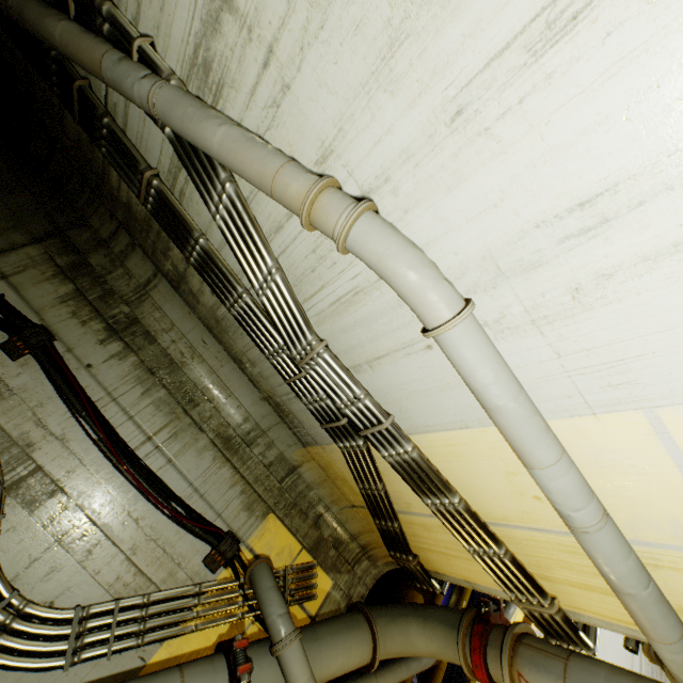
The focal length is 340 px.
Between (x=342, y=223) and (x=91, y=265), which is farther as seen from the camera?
(x=91, y=265)

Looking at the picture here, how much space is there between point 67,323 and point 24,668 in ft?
9.92

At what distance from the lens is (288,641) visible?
323 centimetres

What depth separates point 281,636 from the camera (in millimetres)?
3273

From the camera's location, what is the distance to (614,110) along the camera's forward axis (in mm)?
1207

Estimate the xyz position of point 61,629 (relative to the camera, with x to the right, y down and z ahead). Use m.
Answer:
(-2.44, 2.50, 2.97)

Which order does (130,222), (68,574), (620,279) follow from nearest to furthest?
1. (620,279)
2. (68,574)
3. (130,222)

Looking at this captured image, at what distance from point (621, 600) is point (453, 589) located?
492cm

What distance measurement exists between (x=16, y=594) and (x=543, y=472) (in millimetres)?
4219

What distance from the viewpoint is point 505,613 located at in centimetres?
561

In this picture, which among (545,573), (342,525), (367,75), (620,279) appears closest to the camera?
(620,279)

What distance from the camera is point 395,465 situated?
310cm

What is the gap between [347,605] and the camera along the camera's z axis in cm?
454

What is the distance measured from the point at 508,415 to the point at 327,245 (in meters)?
1.53

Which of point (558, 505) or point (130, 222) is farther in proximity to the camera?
point (130, 222)

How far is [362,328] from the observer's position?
2.56 metres

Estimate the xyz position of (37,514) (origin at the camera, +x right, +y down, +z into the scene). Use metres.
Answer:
(-2.80, 1.60, 3.15)

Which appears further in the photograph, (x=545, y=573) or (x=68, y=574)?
(x=68, y=574)

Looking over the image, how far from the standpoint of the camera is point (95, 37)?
2.24 metres

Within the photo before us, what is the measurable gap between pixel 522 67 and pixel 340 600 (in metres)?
5.54

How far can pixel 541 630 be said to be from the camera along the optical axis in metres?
3.20

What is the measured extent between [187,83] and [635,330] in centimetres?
294

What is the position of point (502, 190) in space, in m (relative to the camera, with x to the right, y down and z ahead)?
(0.72, -0.68, 1.54)
